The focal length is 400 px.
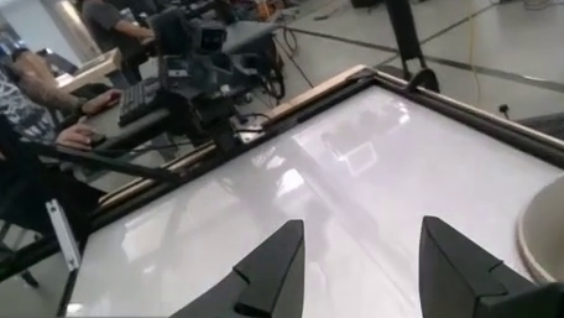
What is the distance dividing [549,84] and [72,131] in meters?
2.416

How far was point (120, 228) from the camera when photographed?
85.3 centimetres

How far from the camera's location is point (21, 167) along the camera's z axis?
0.799m

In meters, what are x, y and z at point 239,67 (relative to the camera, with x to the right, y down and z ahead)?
(-0.074, -0.161, 0.714)

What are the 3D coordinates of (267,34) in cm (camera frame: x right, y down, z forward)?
(-4.3, -39.1, 126.5)

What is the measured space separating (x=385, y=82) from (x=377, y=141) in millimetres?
245

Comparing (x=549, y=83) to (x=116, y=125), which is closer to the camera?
(x=116, y=125)

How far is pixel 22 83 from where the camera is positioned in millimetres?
1528

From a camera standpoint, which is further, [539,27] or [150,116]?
[539,27]

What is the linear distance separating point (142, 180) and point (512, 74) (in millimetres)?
2419

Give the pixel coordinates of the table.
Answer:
(309, 212)

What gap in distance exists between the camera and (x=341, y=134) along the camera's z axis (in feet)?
2.636

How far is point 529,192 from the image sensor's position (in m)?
0.472

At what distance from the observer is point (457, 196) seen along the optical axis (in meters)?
0.520

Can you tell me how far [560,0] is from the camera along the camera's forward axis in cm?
310.0

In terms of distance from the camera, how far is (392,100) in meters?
0.837

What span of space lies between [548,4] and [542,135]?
3375 millimetres

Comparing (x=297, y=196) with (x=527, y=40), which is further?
(x=527, y=40)
